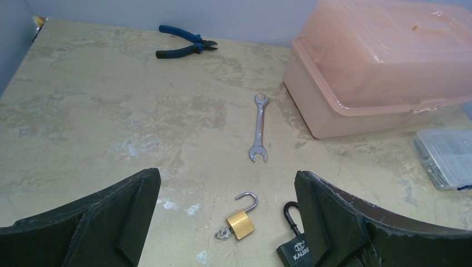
Are the gripper fingertips closer than 20 inches to the black padlock? Return JSON.

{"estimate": true}

Range to the wrench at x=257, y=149 in inches? Return JSON.

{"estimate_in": 17.9}

Which way is the wrench, left or right of the gripper jaws? Return JSON.

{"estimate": "right"}

